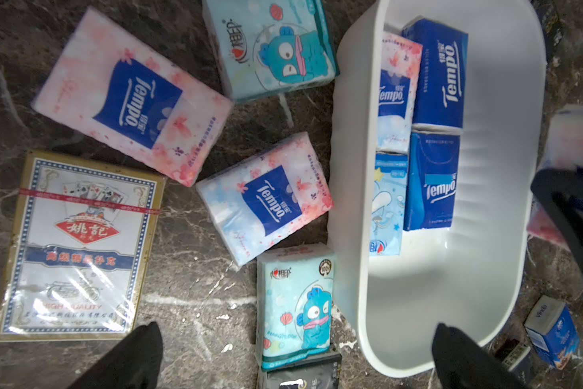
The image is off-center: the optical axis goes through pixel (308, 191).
What would the camera-frame (x forward, y left, z up) coordinates of the teal pack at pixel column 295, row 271 be, in inches, if you shifted the origin to the gripper's fingertips?
[3.2, 0.2, 0.0]

